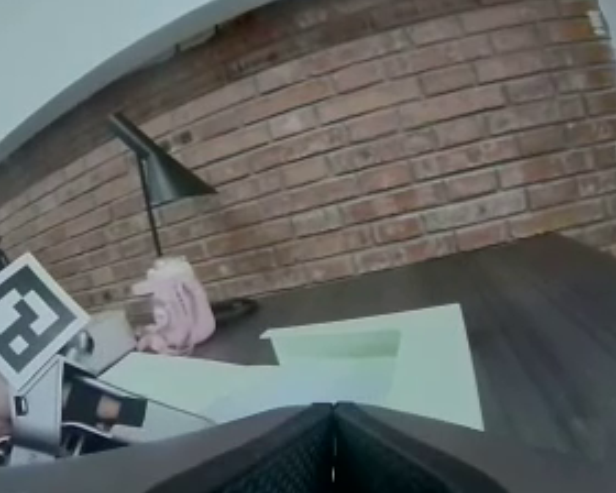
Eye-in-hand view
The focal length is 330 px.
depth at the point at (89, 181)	93.0 cm
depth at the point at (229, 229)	83.1 cm
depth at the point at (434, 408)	19.5 cm
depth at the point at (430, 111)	65.2 cm
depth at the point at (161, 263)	59.8 cm
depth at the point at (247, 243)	82.5 cm
